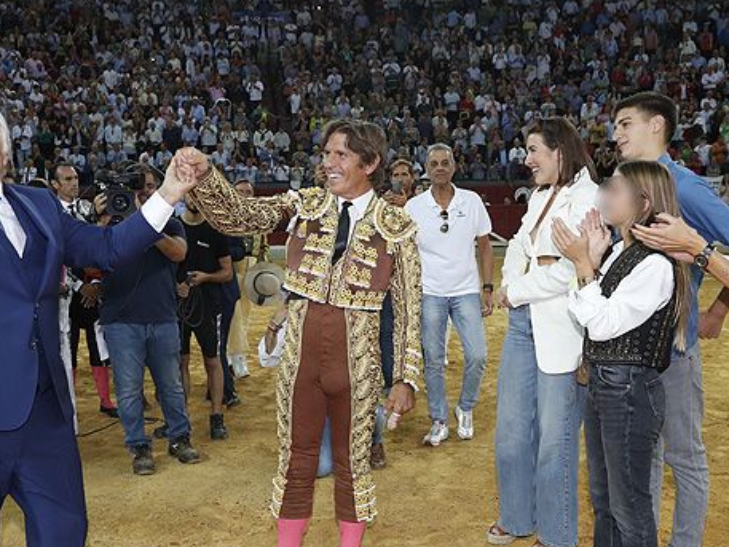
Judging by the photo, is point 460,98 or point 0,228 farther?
point 460,98

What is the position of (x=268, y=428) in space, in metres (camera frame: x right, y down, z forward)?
(-0.71, 1.15, 6.67)

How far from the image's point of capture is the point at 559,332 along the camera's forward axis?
4.00 meters

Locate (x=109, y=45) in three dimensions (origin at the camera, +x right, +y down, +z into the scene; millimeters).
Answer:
(-6645, -5942, 24034)

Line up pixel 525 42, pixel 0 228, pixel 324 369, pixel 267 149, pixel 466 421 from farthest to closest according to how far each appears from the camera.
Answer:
pixel 525 42 > pixel 267 149 > pixel 466 421 > pixel 324 369 > pixel 0 228

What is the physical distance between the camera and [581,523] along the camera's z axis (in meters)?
4.70

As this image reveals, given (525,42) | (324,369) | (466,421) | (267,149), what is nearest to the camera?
(324,369)

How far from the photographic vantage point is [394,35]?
26.2 metres

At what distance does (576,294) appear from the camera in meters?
3.25

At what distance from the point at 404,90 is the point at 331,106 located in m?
2.23

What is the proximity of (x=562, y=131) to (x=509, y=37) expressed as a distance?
22758 mm

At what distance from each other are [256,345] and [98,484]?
14.1 feet

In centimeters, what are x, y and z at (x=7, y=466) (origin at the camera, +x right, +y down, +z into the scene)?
(-119, 65, 304)

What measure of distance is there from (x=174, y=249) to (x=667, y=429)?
3.21 meters

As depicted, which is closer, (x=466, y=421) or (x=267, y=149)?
(x=466, y=421)

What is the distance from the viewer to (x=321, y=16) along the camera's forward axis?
26918 millimetres

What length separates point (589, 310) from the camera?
3197 millimetres

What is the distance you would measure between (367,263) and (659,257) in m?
1.17

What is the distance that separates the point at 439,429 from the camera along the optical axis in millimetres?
6144

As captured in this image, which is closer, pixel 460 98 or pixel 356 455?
pixel 356 455

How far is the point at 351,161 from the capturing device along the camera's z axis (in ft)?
12.0

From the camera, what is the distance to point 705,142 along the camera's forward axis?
19787mm

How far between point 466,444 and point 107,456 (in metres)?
2.44
